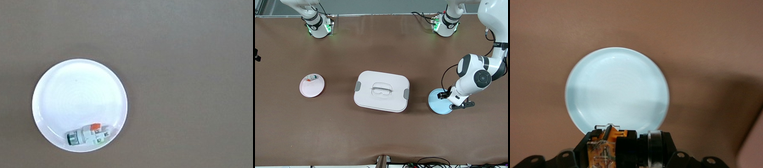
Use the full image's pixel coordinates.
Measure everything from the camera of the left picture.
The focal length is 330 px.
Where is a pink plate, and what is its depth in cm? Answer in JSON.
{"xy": [80, 97], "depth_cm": 64.7}
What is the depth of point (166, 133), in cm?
65.7
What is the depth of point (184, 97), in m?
0.646
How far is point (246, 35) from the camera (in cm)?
62.7
